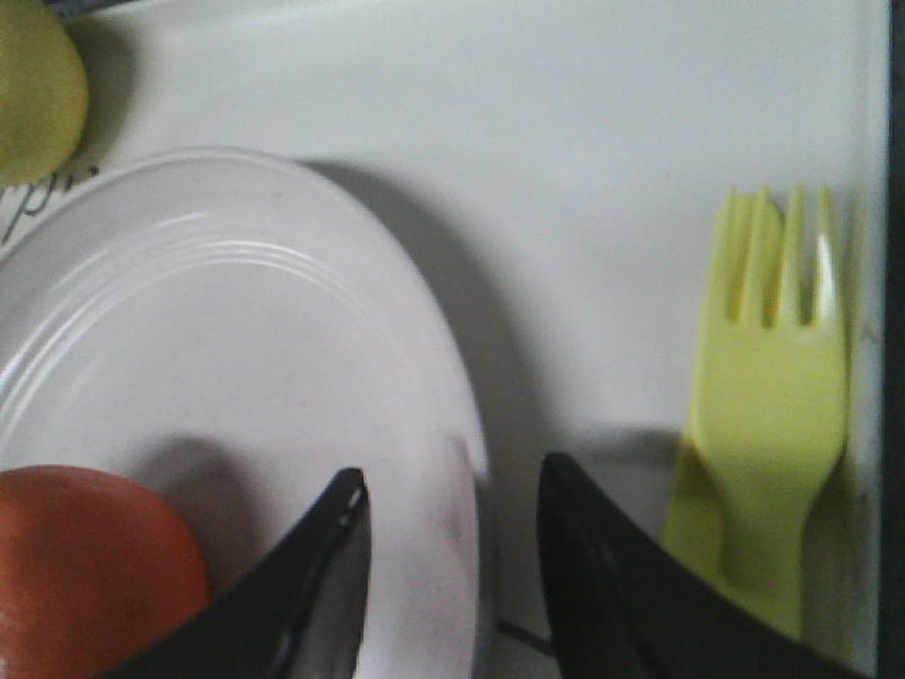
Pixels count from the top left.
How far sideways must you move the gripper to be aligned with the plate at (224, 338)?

Left 6.0 centimetres.

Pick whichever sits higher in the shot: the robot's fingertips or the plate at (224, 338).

The plate at (224, 338).

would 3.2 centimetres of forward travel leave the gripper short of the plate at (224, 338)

Yes.

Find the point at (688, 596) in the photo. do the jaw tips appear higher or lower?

Higher.

